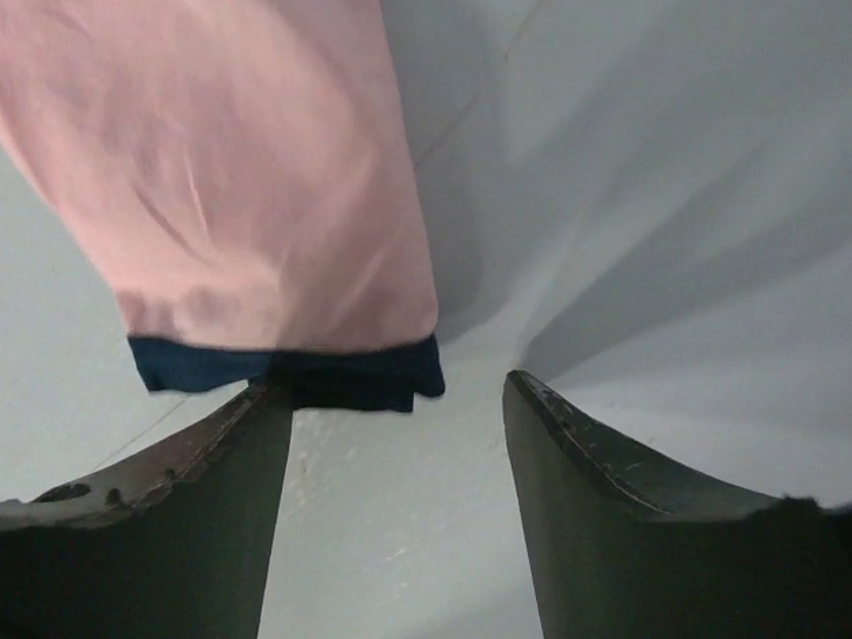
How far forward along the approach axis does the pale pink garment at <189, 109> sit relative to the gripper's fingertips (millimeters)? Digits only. 24
